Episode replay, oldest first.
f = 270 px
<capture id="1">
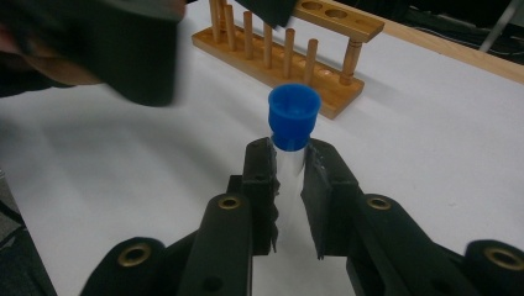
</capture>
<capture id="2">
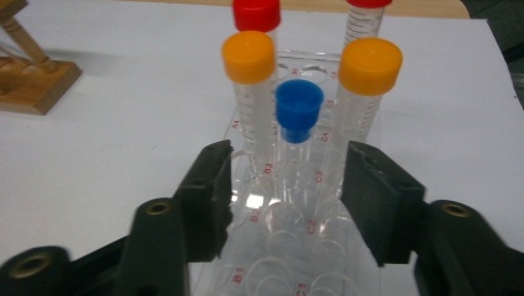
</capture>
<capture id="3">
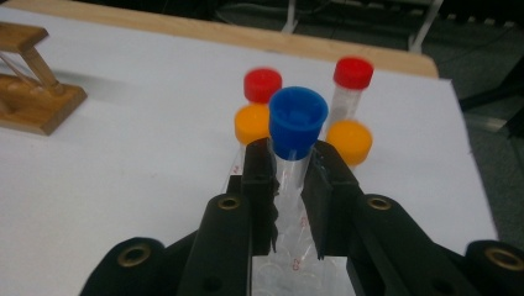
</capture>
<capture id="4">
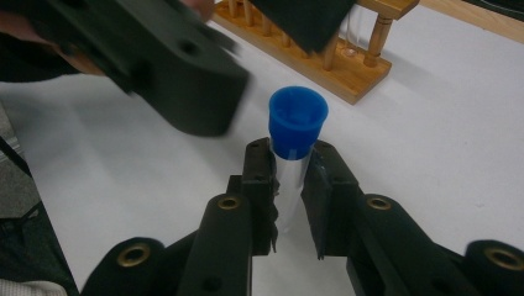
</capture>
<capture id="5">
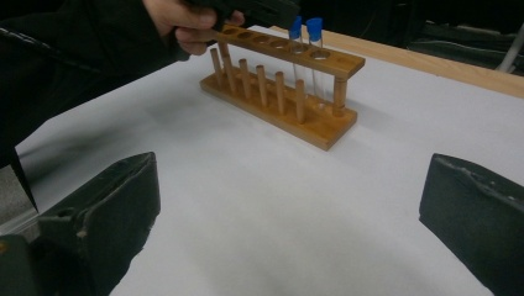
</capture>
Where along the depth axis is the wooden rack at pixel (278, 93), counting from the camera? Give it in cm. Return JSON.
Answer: {"value_cm": 32.1}
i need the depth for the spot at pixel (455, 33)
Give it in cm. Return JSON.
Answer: {"value_cm": 175.4}
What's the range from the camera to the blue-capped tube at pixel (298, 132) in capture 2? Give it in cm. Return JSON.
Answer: {"value_cm": 9.6}
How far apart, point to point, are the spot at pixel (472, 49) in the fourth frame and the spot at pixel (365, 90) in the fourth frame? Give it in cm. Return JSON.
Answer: {"value_cm": 16.5}
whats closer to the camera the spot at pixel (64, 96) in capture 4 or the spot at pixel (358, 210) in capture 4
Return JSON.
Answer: {"value": "spot at pixel (358, 210) in capture 4"}
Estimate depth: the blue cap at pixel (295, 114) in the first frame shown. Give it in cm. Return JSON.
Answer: {"value_cm": 7.1}
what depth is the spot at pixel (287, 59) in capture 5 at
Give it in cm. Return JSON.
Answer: {"value_cm": 31.4}
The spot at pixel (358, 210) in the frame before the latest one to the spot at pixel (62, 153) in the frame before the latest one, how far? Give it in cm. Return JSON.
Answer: {"value_cm": 27.8}
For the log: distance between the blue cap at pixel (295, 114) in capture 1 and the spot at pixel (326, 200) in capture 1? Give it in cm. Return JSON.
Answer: {"value_cm": 2.5}
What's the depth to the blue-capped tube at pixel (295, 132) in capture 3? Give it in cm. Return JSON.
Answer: {"value_cm": 6.3}
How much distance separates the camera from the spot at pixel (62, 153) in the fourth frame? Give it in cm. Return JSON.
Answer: {"value_cm": 24.9}
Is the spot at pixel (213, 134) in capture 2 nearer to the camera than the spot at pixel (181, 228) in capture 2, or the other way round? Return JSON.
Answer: {"value": "spot at pixel (181, 228) in capture 2"}
